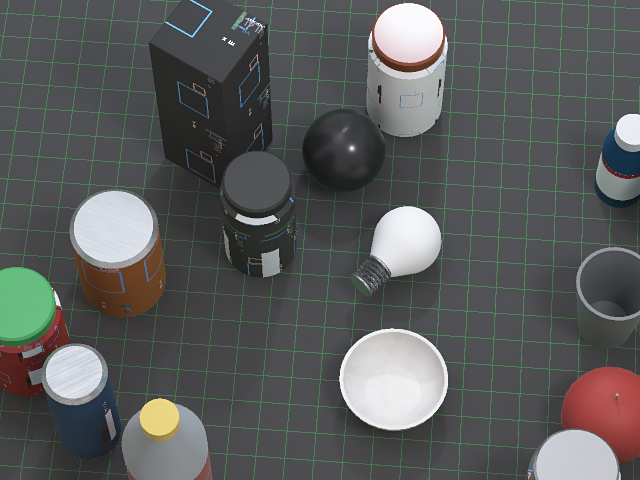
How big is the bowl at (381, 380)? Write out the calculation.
Real size: about 9.0 cm
Edges: (340, 380), (447, 380)
Size in pixels = 447 - 340 = 107 px
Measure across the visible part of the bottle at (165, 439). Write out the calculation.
Real size: about 6.6 cm
Edges: (122, 439), (206, 439)
Size in pixels = 206 - 122 = 84 px
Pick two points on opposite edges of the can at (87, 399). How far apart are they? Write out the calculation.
Real size: about 5.3 cm
Edges: (50, 409), (113, 393)
Size in pixels = sqrt((113 - 50)^2 + (409 - 393)^2) = 65 px
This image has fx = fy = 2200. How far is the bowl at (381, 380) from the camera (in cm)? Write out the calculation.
Depth = focal length * real size / size in pixels = 2200 * 9.0 / 107 = 185.0 cm
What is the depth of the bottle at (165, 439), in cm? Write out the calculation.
Depth = focal length * real size / size in pixels = 2200 * 6.6 / 84 = 172.9 cm
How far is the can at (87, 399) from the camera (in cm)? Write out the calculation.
Depth = focal length * real size / size in pixels = 2200 * 5.3 / 65 = 179.4 cm
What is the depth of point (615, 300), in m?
1.914
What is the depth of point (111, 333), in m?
1.912
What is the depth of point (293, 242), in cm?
190.9
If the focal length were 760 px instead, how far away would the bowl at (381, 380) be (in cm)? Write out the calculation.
Depth = focal length * real size / size in pixels = 760 * 9.0 / 107 = 63.9 cm
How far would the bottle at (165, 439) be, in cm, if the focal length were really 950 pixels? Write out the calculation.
Depth = focal length * real size / size in pixels = 950 * 6.6 / 84 = 74.6 cm
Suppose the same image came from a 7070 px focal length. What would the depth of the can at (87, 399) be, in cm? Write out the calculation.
Depth = focal length * real size / size in pixels = 7070 * 5.3 / 65 = 576.5 cm
